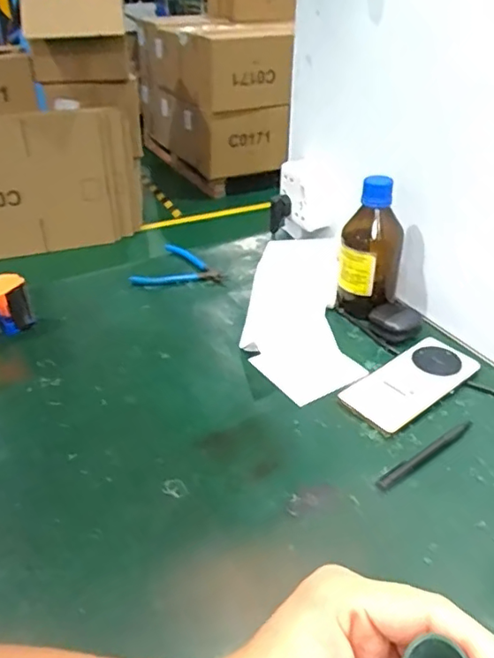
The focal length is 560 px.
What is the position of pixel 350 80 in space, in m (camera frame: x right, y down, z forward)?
(0.146, -0.353, 0.804)

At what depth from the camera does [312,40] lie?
826mm

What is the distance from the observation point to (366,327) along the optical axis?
2.453 ft

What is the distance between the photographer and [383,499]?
0.524 metres

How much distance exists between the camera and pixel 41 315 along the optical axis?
78.8 cm

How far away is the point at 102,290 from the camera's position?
0.839 metres

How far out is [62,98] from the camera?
246.8 centimetres

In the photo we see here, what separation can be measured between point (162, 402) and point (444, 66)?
0.530 m

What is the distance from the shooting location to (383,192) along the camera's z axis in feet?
2.317

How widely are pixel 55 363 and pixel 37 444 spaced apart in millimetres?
134

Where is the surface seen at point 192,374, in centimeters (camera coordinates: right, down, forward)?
(-6.8, 5.7, 69.3)

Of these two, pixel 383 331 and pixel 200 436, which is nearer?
pixel 200 436

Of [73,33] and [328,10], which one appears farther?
[73,33]

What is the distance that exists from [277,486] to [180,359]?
24.1 cm

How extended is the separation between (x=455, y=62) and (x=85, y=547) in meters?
0.673

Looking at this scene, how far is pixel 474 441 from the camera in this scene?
58.3 centimetres

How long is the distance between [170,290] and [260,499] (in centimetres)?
41.8

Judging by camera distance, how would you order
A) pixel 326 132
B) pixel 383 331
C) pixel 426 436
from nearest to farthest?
pixel 426 436, pixel 383 331, pixel 326 132

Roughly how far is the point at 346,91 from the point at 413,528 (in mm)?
603

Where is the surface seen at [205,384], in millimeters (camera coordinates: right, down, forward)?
(-50, 67, 675)

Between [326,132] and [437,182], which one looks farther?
[326,132]

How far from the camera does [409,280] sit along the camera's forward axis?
782 mm

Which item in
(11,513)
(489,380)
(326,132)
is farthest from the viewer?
(326,132)
